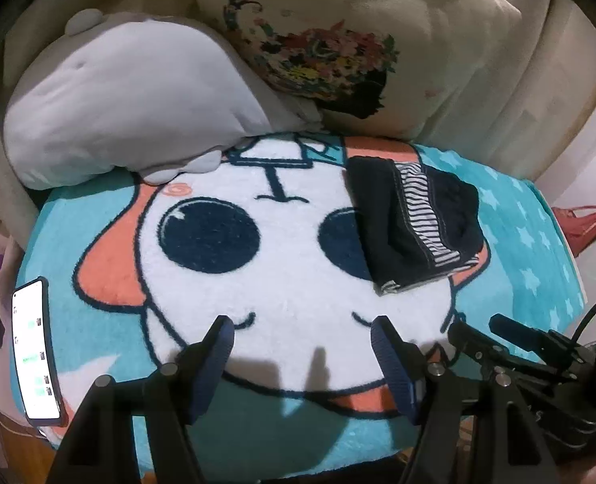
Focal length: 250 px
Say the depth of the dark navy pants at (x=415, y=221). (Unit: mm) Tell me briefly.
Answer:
Maybe 224 millimeters.
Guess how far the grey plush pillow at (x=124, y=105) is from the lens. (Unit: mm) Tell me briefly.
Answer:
Somewhere near 156 millimeters.
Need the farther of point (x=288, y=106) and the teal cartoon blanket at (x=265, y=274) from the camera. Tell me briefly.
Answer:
The farther one is point (x=288, y=106).
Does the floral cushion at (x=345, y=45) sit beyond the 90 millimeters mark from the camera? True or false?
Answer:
true
